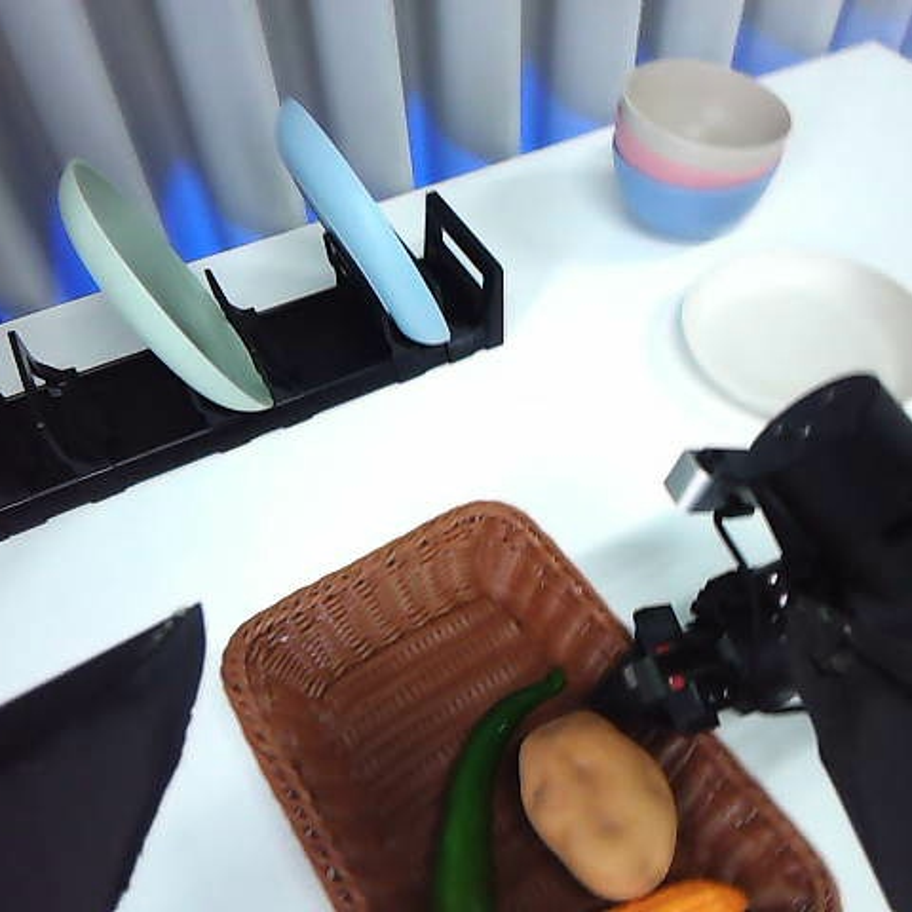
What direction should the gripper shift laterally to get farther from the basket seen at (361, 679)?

right

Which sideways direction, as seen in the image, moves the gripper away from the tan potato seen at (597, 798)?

left

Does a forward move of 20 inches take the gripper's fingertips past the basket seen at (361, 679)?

yes

